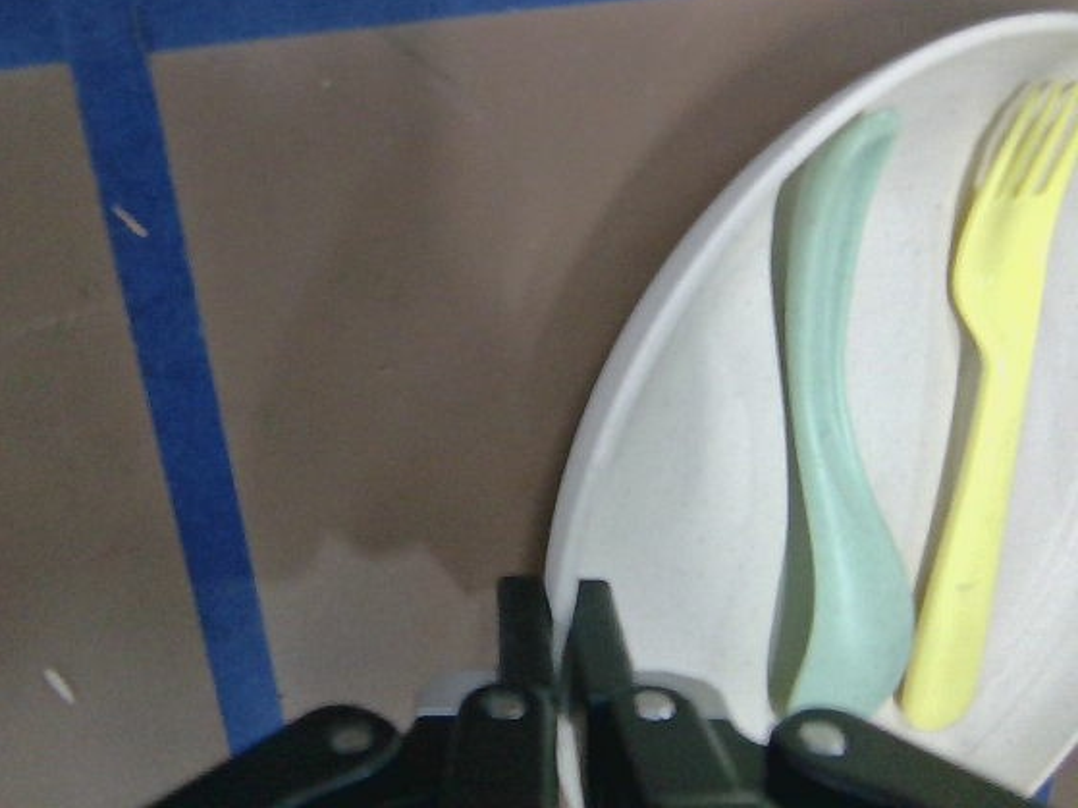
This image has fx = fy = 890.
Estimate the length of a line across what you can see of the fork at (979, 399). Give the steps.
Real size ≈ 14.3 cm
Endpoints: (918, 725), (1038, 84)
Size in pixels = √((1038 - 918)² + (725 - 84)²) = 652 px
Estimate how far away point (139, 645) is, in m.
0.15
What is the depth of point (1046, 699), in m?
0.23
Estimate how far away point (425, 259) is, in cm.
15.1
